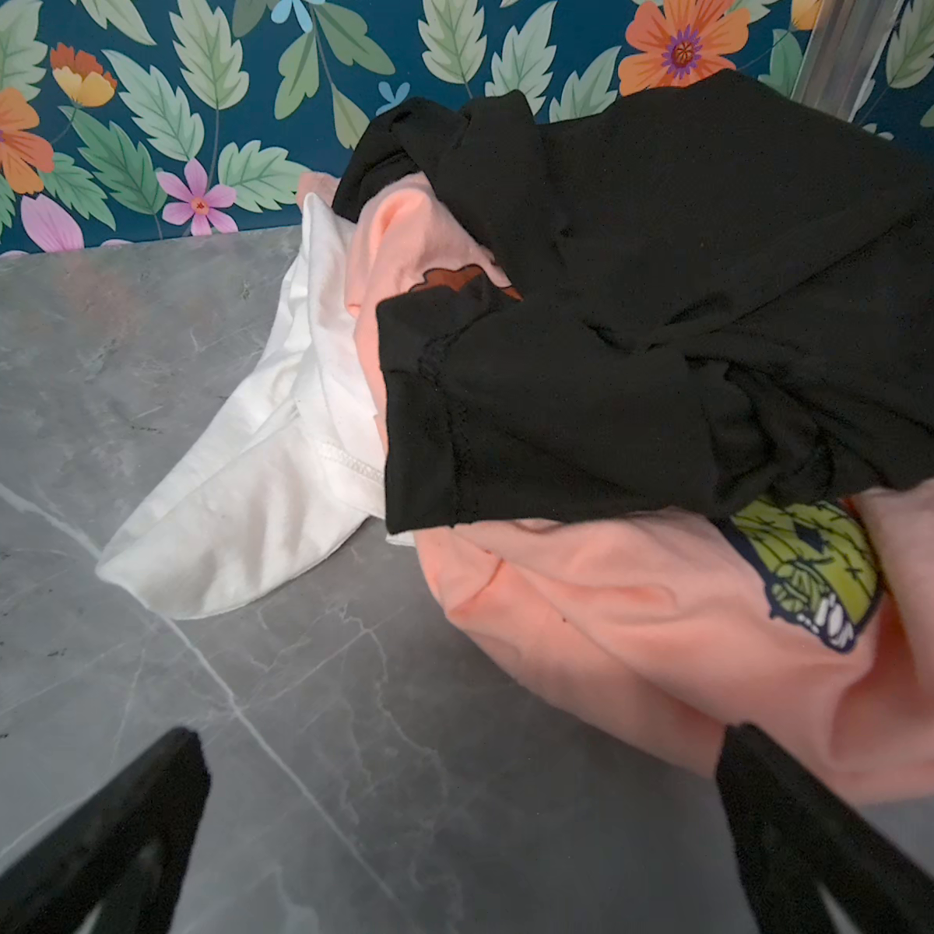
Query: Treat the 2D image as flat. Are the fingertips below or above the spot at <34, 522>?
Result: Below.
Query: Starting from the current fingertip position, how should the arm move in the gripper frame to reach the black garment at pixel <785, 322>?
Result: Right 10.4 cm / up 4.7 cm / forward 10.1 cm.
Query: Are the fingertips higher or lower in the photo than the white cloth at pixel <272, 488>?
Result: Lower.
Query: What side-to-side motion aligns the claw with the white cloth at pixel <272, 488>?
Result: Left 7.0 cm.
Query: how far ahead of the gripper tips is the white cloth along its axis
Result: 11.4 cm.
